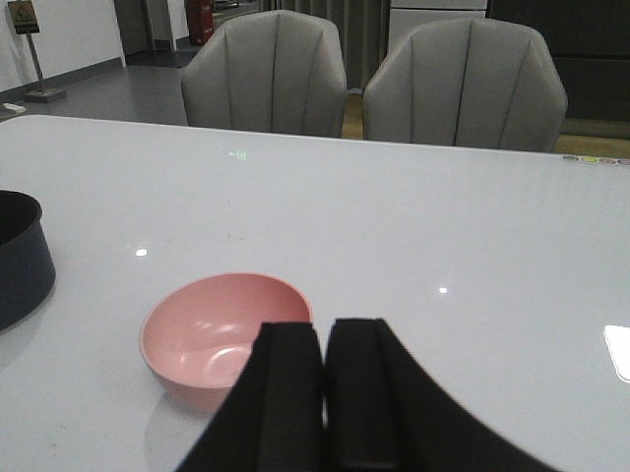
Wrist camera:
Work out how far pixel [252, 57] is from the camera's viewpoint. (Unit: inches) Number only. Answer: 54.0
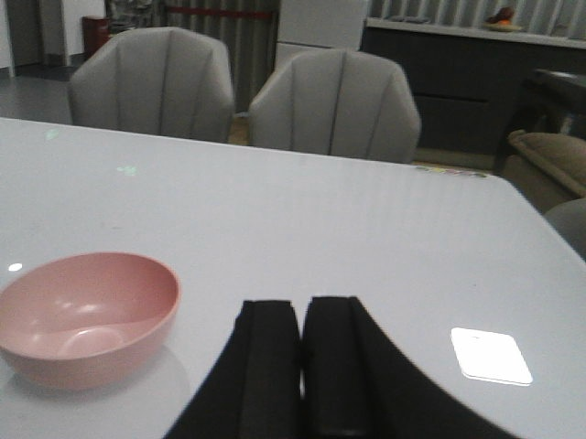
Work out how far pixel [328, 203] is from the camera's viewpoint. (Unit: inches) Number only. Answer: 27.4
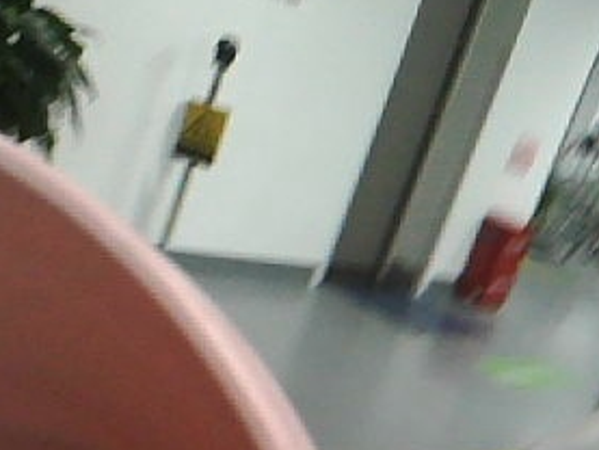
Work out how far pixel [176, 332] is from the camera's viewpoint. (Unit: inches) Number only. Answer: 4.6
